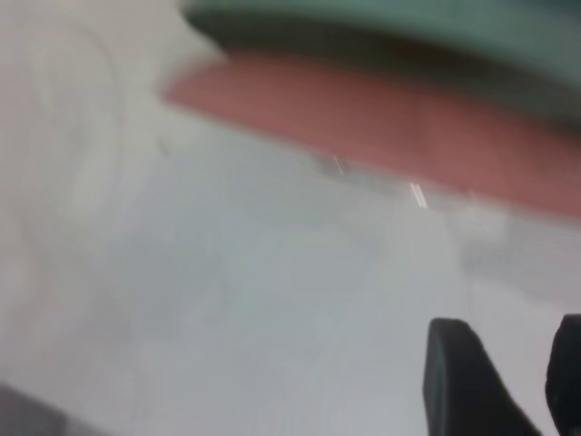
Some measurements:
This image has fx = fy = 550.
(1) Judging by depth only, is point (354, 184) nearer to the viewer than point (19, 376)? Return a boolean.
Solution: True
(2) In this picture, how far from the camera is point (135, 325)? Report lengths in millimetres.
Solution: 431 millimetres.
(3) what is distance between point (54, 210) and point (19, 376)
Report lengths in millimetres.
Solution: 148 millimetres.
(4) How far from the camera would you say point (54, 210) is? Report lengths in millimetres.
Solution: 448 millimetres.
